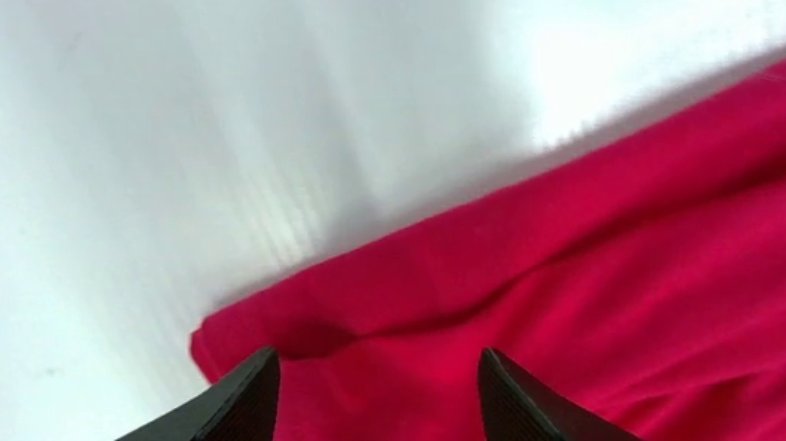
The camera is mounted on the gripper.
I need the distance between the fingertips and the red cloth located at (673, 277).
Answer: 3 inches
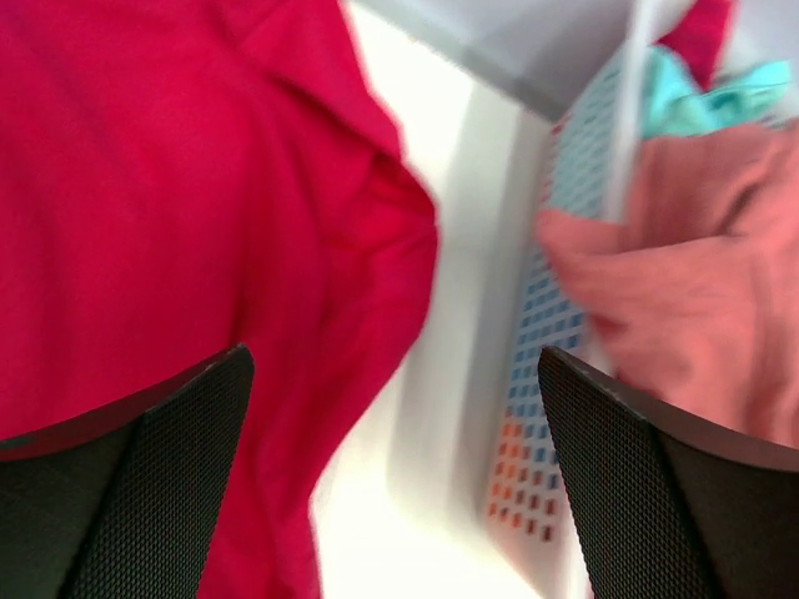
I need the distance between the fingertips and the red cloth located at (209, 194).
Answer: 6 inches
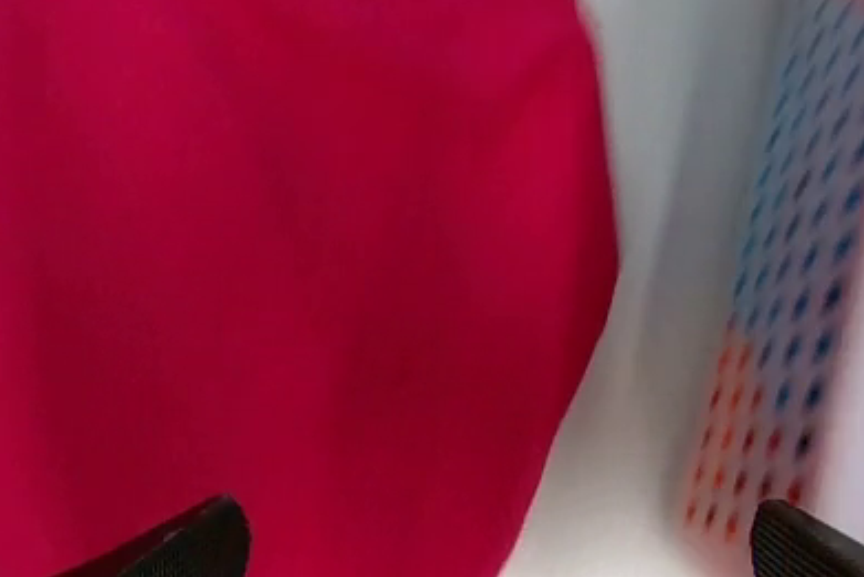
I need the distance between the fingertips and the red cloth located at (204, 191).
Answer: 5 inches
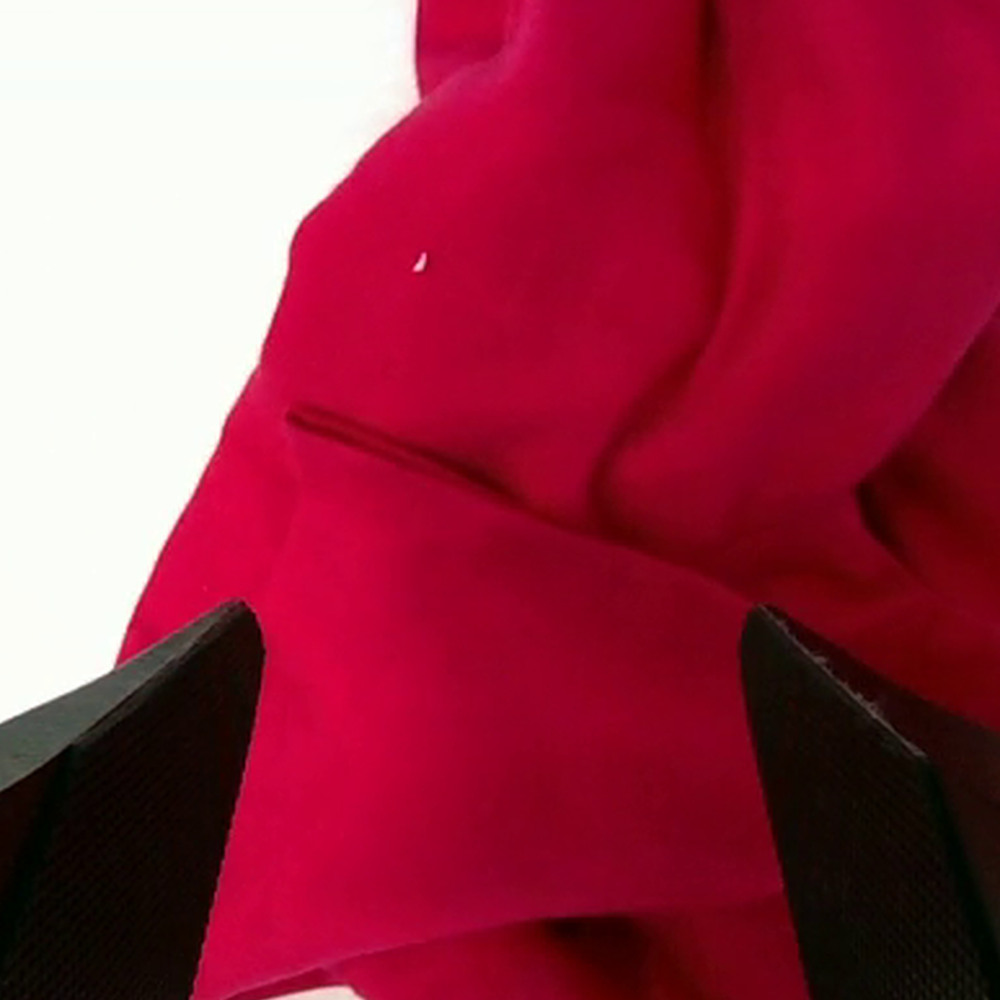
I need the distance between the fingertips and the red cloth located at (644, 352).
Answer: 2 inches
